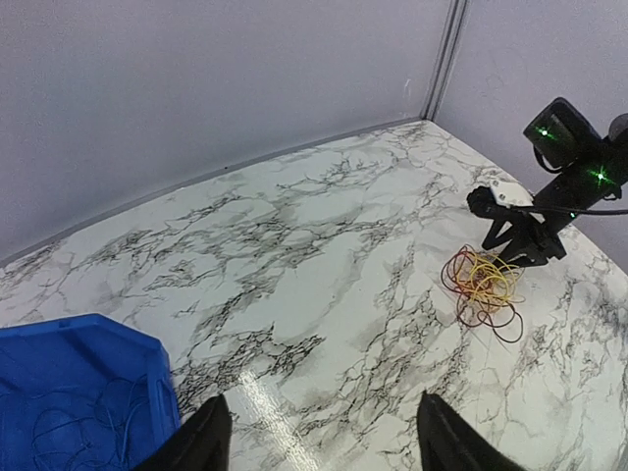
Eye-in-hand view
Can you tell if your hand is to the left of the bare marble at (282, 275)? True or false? False
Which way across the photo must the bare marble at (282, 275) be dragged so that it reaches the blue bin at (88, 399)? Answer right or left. left
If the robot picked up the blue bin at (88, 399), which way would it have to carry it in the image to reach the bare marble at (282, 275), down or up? up
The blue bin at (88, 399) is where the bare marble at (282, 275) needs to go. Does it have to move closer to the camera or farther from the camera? closer
